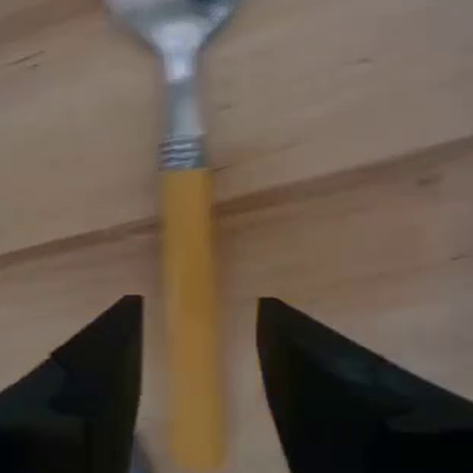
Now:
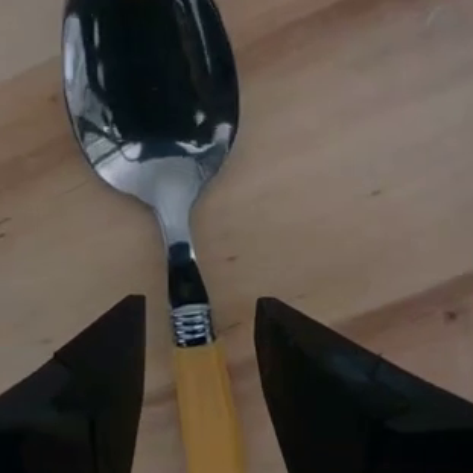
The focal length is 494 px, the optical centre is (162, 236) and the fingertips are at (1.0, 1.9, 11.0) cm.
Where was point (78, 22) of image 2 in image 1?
out of view
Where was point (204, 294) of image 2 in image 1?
[199, 130]
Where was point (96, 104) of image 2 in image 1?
out of view
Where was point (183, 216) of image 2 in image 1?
[187, 65]
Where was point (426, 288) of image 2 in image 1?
[402, 153]
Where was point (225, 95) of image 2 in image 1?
out of view
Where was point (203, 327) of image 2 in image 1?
[192, 154]
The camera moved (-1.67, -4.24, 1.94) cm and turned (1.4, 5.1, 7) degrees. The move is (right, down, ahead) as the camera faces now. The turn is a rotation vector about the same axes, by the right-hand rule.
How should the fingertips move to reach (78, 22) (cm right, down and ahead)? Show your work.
Match in image 1: out of view, so can't triangulate
Depth by eye ≈ 11.1 cm
Right of the camera = (x - centre x) * depth / focal length = (78 - 162) * 11.1 / 494 = -1.9 cm
Down from the camera = (y - centre y) * depth / focal length = (22 - 236) * 11.1 / 494 = -4.8 cm
Offset = (right, down, depth) - fingertips = (-1.9, -4.8, 11.1) - (1.0, 1.9, 11.0) = (-2.9, -6.7, 0.1) cm
Would closing now pinch that exact spot? no
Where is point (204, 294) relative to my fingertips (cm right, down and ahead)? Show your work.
Match in image 1: (199, 130)
Lens distortion: small
Without the rotation = (199, 130) rotated by (-1.4, -5.1, -7) degrees = (143, 142)
Disparity in y = 142 - 294 = -152 px
Pixels from centre = 142 - 236 = -94 px
Depth = (focal length * move down - pixels from centre * move ahead) / disparity = (494 * (-4.24) - (-94) * 1.94) / (-152) = (-2094.56 - (-182.36)) / (-152) = -1912.2 / (-152) = 12.6 cm
Right of the camera = (x - centre x) * depth / focal length = (204 - 162) * 12.6 / 494 = 1.1 cm
Down from the camera = (y - centre y) * depth / focal length = (294 - 236) * 12.6 / 494 = 1.5 cm
Offset = (right, down, depth) - fingertips = (1.1, 1.5, 12.6) - (1.0, 1.9, 11.0) = (0.1, -0.4, 1.6) cm
Would closing now pinch that exact spot? no
